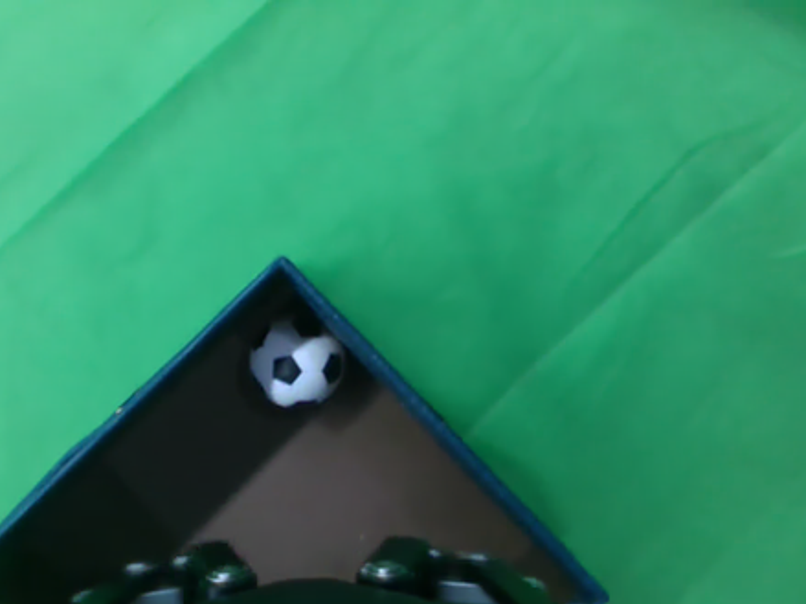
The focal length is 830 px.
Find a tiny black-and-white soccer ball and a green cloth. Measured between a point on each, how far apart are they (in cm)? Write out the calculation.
Tiny black-and-white soccer ball: at (298, 357), depth ~ 28.9 cm
Green cloth: at (575, 184), depth ~ 33.3 cm
Offset across the image ~ 12.9 cm
Depth offset = 33.3 - 28.9 = 4.4 cm
Distance = sqrt(offset across the image**2 + depth offset**2) = sqrt(12.9**2 + 4.4**2) = 13.6 cm
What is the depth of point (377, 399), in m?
0.325
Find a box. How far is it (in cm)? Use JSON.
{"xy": [208, 465], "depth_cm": 32.3}
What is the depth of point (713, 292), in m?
0.333
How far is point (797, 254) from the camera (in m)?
0.334
